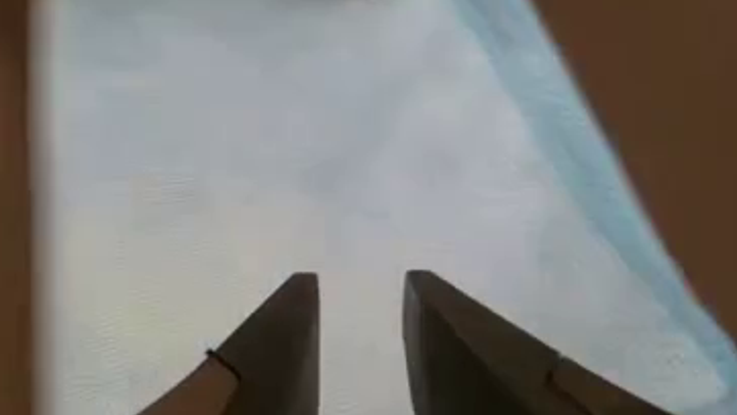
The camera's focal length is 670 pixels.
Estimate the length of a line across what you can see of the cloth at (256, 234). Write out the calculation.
True size ≈ 16.2 cm
Edge pixels: (36, 271), (625, 174)
Size in the image = √((625 − 36)² + (271 − 174)²) = 597 px
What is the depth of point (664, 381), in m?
0.144
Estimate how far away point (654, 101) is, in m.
0.176
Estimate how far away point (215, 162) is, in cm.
19.4
